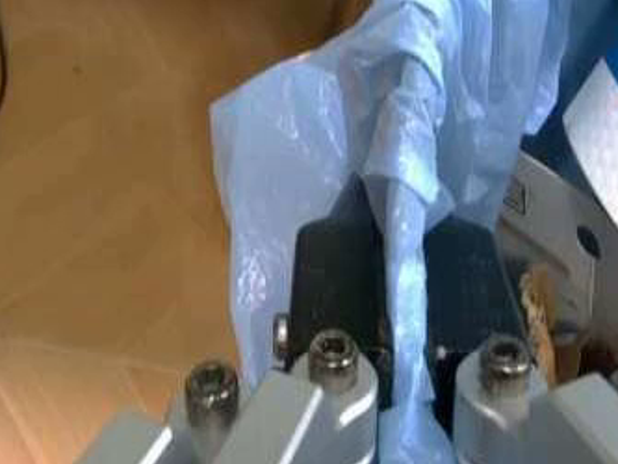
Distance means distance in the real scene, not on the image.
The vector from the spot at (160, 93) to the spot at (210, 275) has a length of 25.3 centimetres.
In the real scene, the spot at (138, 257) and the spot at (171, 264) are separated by 5.1 centimetres, point to point.
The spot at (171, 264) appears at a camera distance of 95.3 centimetres.
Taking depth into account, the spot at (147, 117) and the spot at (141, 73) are 6.5 centimetres apart.
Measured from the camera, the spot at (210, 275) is 97.2 centimetres away.
